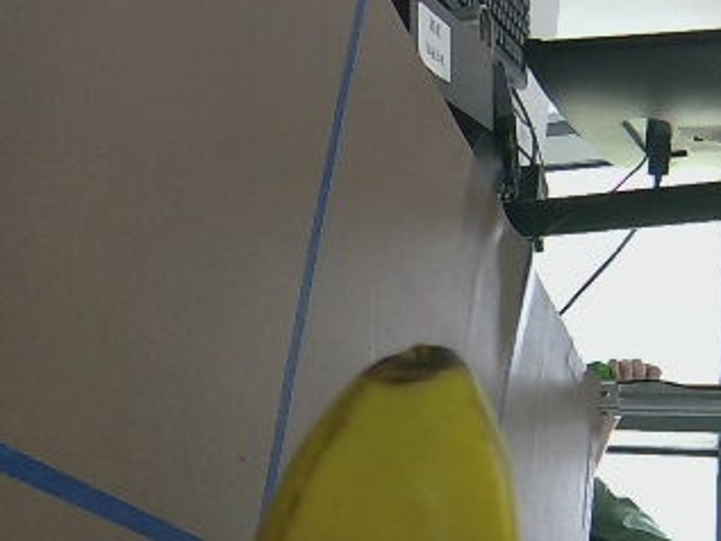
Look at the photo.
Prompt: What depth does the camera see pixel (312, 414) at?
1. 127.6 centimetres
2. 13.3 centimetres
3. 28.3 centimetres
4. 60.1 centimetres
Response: 4

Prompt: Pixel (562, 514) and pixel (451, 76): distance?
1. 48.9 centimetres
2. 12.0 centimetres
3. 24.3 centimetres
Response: 1

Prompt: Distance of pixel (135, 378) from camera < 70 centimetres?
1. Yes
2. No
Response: 1

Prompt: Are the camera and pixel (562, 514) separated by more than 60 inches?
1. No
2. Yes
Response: 1

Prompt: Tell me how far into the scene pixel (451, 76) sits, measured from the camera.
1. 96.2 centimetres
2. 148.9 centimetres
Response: 1

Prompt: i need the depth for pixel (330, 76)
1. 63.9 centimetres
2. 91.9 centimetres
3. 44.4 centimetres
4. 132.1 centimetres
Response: 1

